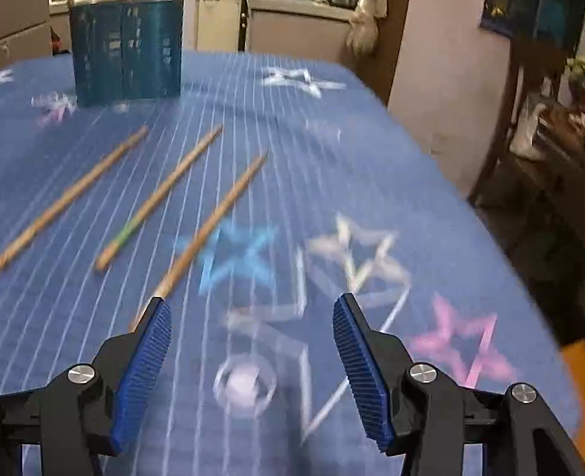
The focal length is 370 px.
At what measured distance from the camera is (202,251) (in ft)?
0.753

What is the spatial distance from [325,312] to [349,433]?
2.93 inches

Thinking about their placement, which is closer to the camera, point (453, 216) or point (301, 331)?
point (301, 331)

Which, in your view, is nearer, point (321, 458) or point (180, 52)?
point (321, 458)

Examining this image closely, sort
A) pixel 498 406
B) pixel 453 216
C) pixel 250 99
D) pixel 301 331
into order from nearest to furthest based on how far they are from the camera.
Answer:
pixel 498 406 → pixel 301 331 → pixel 453 216 → pixel 250 99

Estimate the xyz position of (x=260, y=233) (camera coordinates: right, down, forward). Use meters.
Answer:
(-0.022, -0.003, 0.252)

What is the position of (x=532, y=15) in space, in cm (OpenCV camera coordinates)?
(120.8, -101.2, 122.7)

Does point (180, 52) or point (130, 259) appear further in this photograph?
point (180, 52)

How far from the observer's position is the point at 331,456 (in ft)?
0.467

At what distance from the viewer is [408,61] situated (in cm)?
125.6

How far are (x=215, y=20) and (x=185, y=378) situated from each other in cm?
295.5

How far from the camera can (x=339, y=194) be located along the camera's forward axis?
1.000 ft

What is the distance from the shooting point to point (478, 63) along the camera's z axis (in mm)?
1287

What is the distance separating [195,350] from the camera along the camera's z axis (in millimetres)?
175

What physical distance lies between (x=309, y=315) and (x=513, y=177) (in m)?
1.711

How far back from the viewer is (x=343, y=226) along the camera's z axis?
273 millimetres

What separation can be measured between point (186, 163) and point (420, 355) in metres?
0.238

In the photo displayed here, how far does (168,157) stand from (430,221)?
0.241 meters

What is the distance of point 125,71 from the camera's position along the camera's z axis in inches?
15.06

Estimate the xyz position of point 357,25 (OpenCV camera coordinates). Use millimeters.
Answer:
(284, -836, 1263)

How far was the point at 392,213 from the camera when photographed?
11.62 inches

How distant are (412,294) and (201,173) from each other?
7.75 inches

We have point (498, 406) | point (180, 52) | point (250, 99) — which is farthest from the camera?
point (250, 99)
